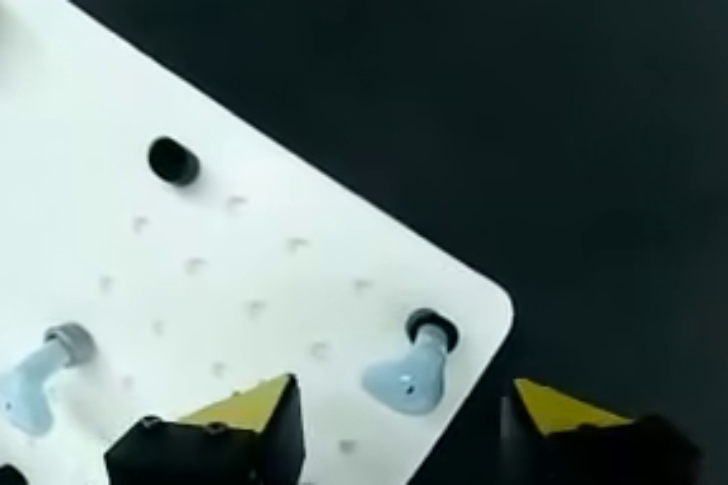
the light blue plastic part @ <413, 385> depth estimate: 104 mm
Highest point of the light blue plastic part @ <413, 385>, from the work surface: 40 mm
